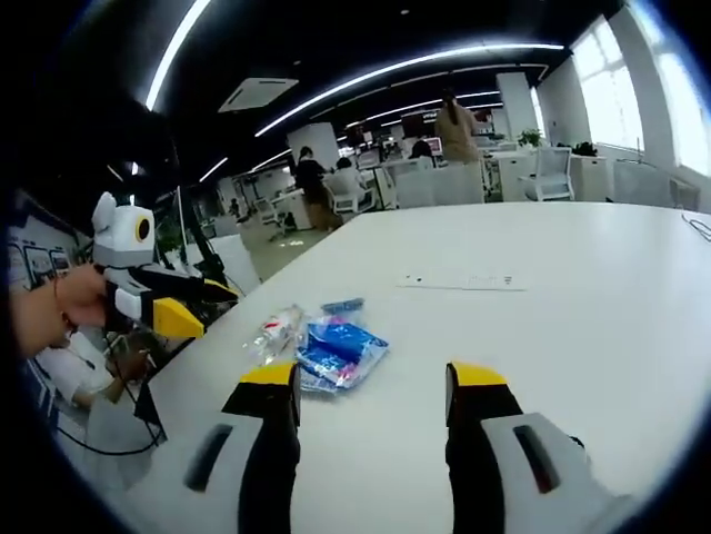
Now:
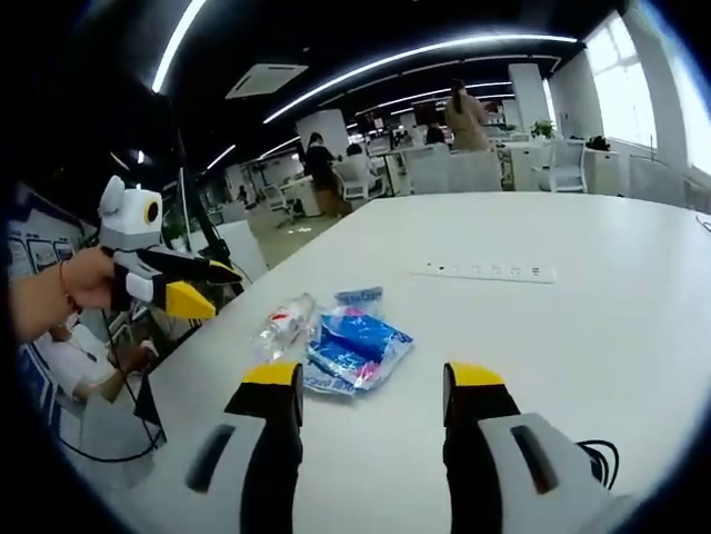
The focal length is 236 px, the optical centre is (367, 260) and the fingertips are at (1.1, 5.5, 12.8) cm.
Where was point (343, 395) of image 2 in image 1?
[326, 393]
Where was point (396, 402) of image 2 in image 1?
[378, 401]
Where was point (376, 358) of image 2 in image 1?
[355, 360]
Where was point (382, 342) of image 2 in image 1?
[360, 346]
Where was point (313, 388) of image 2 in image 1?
[301, 387]
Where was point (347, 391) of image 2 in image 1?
[330, 389]
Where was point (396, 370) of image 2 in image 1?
[374, 371]
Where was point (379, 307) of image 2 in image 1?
[360, 316]
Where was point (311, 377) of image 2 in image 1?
[300, 378]
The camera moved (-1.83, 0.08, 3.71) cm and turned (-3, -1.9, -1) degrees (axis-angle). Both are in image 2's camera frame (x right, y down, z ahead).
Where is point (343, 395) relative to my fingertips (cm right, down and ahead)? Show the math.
Same point in image 1: (326, 393)
Lens distortion: too large to triangulate
Estimated depth ~ 27.2 cm
Right of the camera ~ -3.2 cm
Down from the camera ~ 17.8 cm
From the fingertips = (right, down, depth) - fingertips = (-3.2, 17.8, 27.2) - (1.1, 5.5, 12.8) = (-4.3, 12.3, 14.4) cm
Between the fingers? no
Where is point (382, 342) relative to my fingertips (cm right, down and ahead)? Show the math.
Same point in image 1: (360, 346)
Lens distortion: too large to triangulate
Estimated depth ~ 28.5 cm
Right of the camera ~ 1.9 cm
Down from the camera ~ 10.4 cm
From the fingertips = (right, down, depth) - fingertips = (1.9, 10.4, 28.5) - (1.1, 5.5, 12.8) = (0.8, 4.9, 15.7) cm
Between the fingers? no
